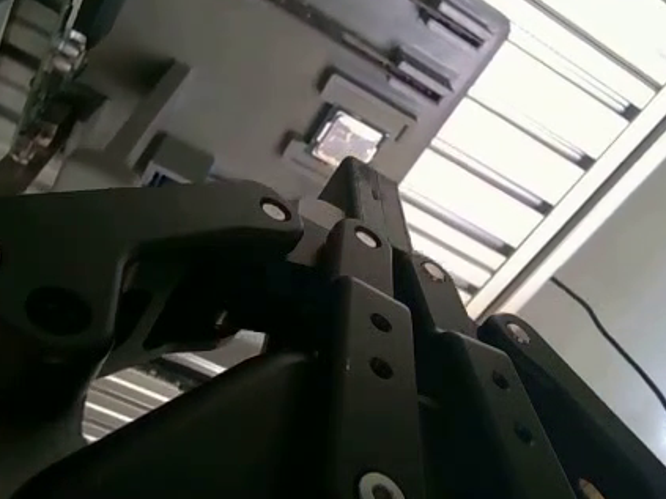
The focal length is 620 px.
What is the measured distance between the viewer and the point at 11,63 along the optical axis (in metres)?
0.355

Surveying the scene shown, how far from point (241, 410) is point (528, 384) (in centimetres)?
5.4

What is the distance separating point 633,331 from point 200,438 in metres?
1.171

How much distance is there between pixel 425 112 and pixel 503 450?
30.2cm

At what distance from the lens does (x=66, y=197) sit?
0.088 m

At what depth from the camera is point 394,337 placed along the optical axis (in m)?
0.090

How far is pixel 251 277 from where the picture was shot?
0.108m

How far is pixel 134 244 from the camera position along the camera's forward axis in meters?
0.086

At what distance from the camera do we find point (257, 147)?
37.3cm

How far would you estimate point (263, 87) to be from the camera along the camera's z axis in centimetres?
35.1

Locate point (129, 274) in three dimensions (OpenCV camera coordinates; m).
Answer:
(-0.028, 0.003, 0.087)

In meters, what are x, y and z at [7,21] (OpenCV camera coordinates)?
(-0.182, -0.128, 0.340)

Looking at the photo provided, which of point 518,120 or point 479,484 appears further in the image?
point 518,120

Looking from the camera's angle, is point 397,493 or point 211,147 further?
point 211,147

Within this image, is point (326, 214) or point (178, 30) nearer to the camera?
point (326, 214)

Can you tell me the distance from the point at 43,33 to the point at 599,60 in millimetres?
317

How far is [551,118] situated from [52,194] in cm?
33.7

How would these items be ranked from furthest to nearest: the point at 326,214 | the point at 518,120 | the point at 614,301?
the point at 614,301 → the point at 518,120 → the point at 326,214

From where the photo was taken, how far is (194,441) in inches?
2.71

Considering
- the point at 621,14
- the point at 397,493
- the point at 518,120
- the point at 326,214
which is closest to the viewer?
the point at 397,493

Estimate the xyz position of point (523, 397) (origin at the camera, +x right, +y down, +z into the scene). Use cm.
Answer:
(2.7, 2.1, 9.0)

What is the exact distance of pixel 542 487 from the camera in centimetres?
7.4
